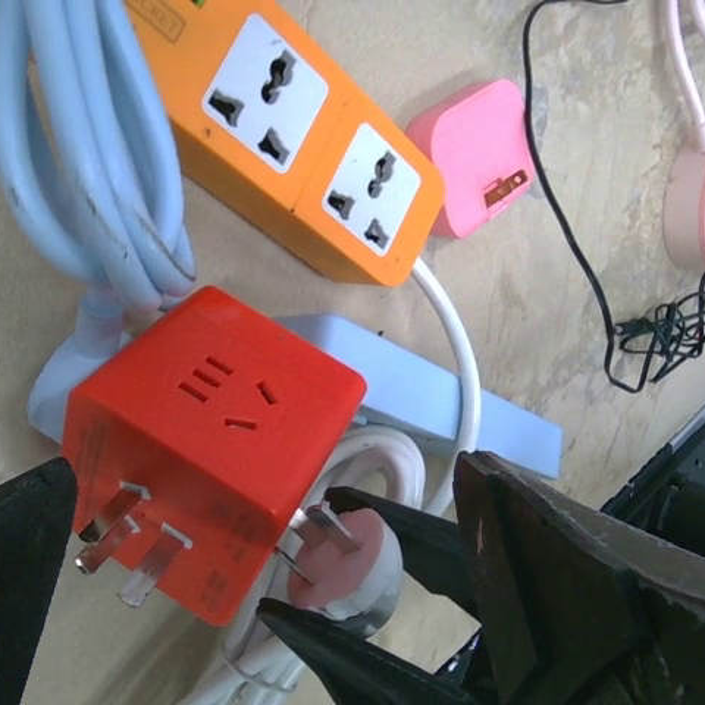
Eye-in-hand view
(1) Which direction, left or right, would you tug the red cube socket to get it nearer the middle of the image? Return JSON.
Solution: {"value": "right"}
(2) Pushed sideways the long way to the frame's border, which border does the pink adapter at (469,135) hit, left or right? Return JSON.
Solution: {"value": "left"}
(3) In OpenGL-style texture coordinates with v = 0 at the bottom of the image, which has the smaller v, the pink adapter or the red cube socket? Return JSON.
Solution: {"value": "the red cube socket"}
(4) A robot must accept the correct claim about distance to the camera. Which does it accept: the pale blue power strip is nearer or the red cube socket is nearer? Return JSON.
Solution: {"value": "the red cube socket is nearer"}
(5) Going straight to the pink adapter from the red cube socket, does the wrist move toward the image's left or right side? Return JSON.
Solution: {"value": "right"}
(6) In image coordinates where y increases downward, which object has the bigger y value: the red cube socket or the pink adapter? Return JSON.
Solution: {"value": "the red cube socket"}
